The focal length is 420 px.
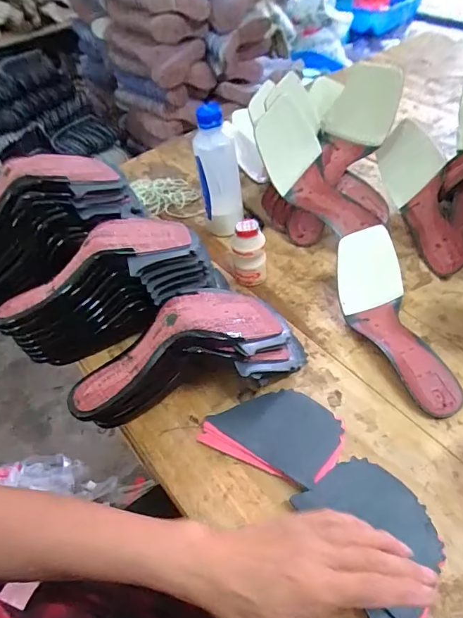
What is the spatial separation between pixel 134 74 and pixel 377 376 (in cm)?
174.6

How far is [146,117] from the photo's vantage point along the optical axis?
6.272 feet

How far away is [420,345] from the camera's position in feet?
1.586

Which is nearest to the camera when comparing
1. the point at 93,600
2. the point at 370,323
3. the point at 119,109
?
the point at 93,600

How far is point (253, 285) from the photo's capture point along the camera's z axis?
1.945 feet

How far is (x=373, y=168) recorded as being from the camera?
76.5cm

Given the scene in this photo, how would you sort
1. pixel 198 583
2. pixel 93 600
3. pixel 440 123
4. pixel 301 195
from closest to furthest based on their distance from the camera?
pixel 198 583 < pixel 93 600 < pixel 301 195 < pixel 440 123

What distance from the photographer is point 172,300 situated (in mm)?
465

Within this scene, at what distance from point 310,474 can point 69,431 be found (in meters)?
1.048

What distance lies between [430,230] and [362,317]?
0.596ft

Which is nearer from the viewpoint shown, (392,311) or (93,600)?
(93,600)

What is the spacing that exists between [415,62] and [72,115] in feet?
4.311

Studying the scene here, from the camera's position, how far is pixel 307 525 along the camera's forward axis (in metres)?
0.296

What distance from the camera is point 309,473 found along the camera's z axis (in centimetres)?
38.2

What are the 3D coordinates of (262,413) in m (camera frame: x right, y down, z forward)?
(0.033, 0.113, 0.440)

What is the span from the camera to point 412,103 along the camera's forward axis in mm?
945

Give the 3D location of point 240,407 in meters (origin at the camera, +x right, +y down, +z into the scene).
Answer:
(0.010, 0.109, 0.452)

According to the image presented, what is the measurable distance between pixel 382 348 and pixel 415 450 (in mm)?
122

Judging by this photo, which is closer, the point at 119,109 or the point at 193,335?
the point at 193,335

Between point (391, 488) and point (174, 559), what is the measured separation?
208 mm

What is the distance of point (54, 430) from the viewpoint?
4.110 ft

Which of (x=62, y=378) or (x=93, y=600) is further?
(x=62, y=378)

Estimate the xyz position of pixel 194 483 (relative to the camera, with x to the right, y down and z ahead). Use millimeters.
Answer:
(-37, 174, 402)
